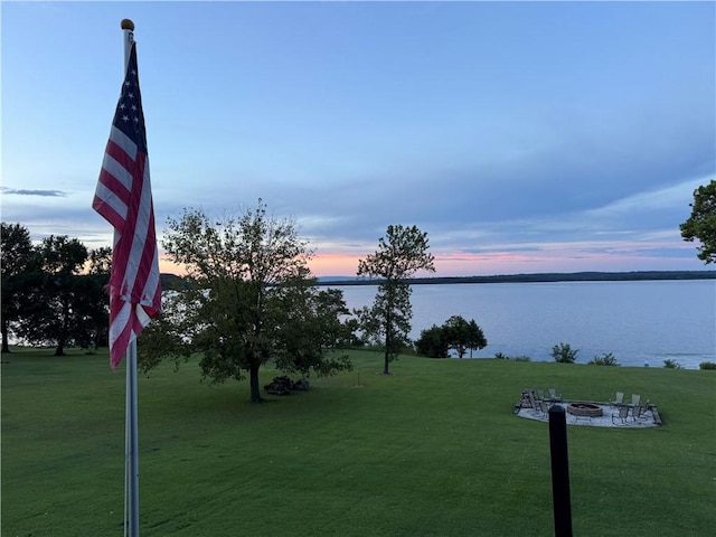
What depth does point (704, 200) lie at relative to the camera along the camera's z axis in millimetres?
16766

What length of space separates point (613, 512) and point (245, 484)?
252 inches

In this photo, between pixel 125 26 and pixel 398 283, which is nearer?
pixel 125 26

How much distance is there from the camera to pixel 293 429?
48.2 ft

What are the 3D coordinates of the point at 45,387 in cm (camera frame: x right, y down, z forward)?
(-1371, 522, 2225)

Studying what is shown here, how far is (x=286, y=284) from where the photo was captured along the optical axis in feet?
62.7

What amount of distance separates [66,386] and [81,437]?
1040cm

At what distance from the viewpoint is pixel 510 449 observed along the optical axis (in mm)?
12234

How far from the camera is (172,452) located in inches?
478

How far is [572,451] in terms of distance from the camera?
12.2 meters

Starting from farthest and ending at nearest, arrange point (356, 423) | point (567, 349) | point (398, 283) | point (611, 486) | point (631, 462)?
point (567, 349) > point (398, 283) > point (356, 423) > point (631, 462) > point (611, 486)

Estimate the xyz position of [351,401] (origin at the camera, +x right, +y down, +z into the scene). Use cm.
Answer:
(-24, 509, 1948)

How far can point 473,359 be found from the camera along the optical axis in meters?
35.2

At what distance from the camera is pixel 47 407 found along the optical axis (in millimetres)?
17828

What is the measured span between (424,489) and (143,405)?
1307 cm

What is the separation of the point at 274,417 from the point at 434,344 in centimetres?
3546

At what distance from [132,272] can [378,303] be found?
78.3 ft

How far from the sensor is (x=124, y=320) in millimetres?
5074

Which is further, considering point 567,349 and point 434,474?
point 567,349

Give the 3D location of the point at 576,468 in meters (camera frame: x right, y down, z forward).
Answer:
(4.62, 4.22, 10.73)

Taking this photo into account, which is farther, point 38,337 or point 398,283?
point 38,337

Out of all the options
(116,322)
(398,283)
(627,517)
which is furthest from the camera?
(398,283)

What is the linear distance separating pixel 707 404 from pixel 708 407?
681 mm
